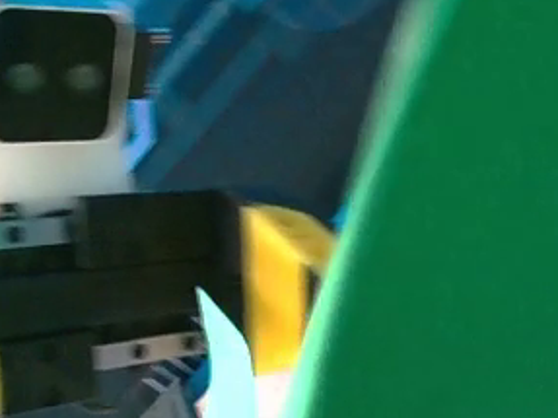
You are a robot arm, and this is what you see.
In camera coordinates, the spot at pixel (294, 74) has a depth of 81.0 centimetres.
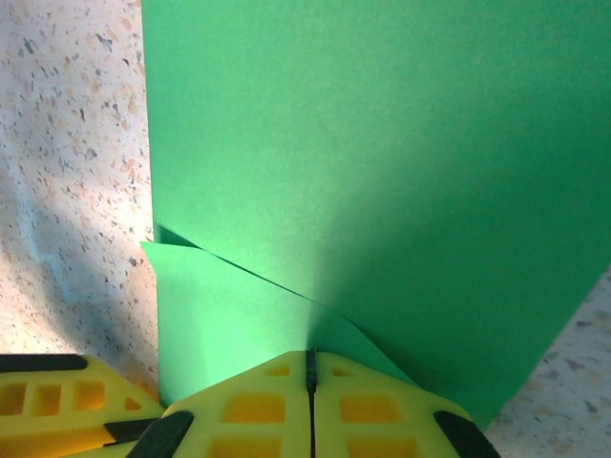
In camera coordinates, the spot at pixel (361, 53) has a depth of 6.4 centimetres.
